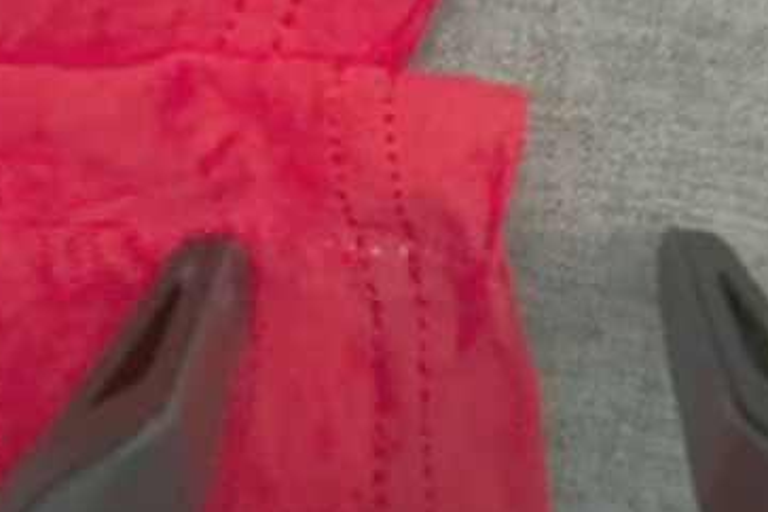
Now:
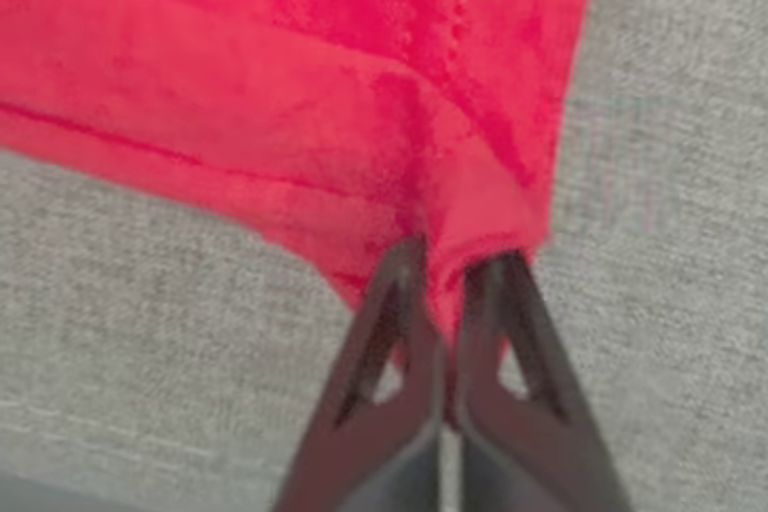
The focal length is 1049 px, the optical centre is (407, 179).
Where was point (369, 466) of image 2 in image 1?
on the gripper
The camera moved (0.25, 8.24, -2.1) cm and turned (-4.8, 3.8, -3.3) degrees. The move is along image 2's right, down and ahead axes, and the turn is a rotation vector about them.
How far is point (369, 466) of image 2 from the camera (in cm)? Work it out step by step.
Same point in image 1: it moves with the camera, so can't triangulate
Depth ≈ 7.4 cm
